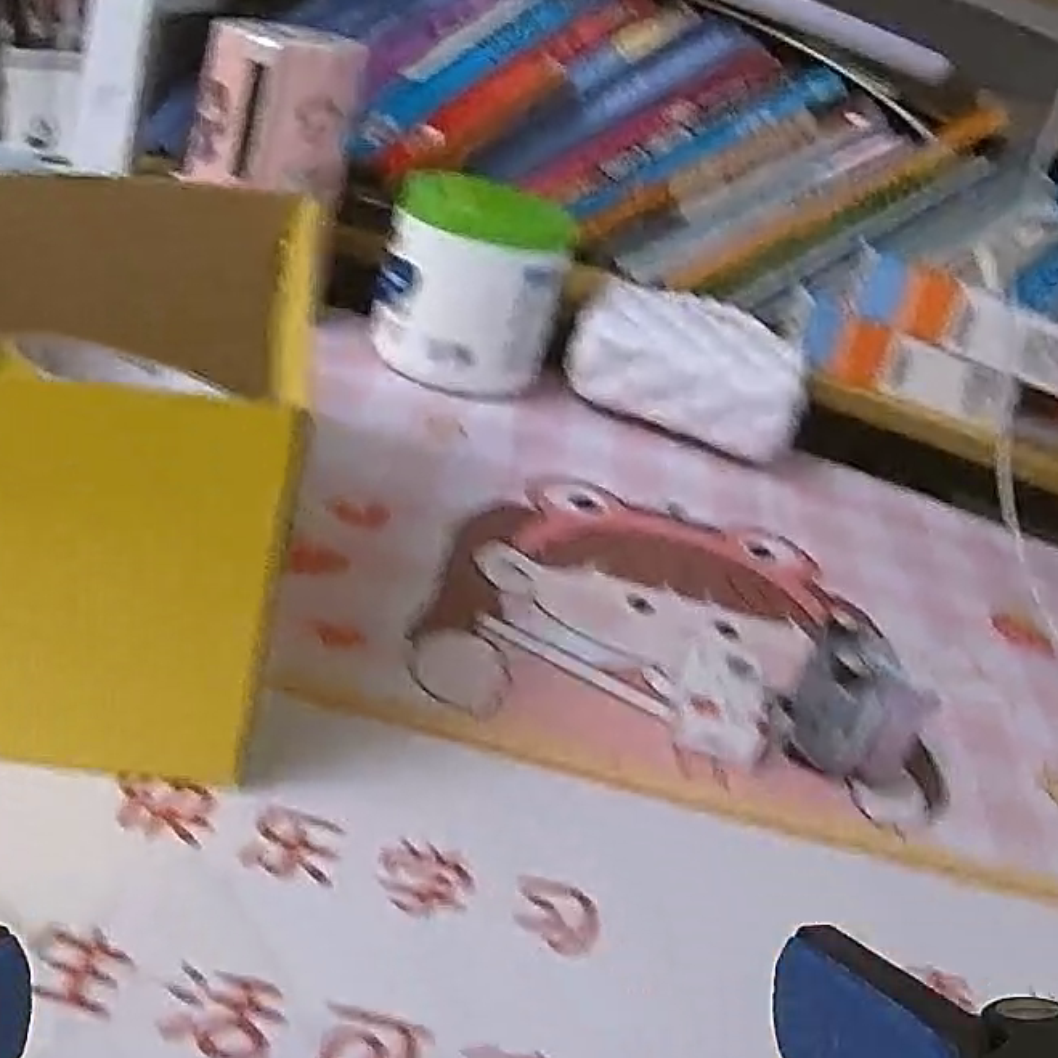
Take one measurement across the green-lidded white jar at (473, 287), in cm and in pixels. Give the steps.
True size ≈ 9.4 cm
Opposite edges: (383, 265), (559, 309)
Size in pixels = sqrt((559 - 383)^2 + (309 - 265)^2) = 181 px
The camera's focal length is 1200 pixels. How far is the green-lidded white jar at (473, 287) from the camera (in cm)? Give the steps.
Distance from the camera = focal length * true size / size in pixels = 1200 * 9.4 / 181 = 62.3 cm
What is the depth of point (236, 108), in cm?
57.0
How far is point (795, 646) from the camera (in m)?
0.481
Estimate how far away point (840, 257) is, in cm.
69.0
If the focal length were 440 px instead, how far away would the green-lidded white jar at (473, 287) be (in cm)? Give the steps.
Distance from the camera = focal length * true size / size in pixels = 440 * 9.4 / 181 = 22.9 cm
